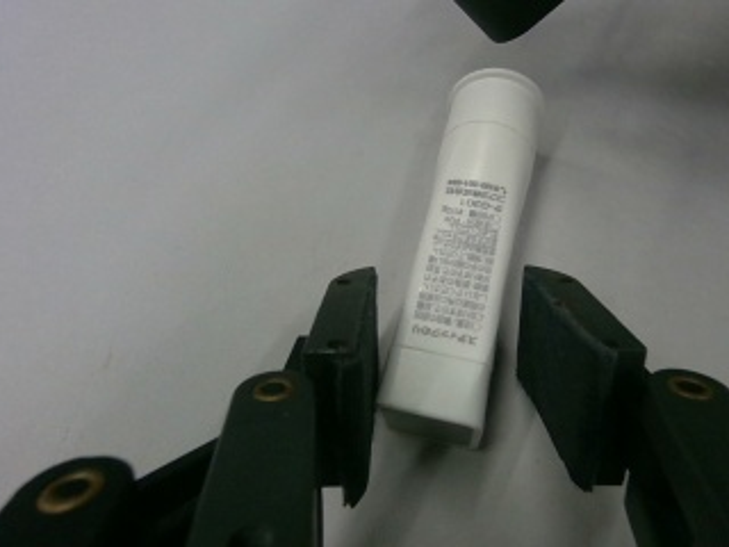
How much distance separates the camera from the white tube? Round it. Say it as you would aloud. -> four inches
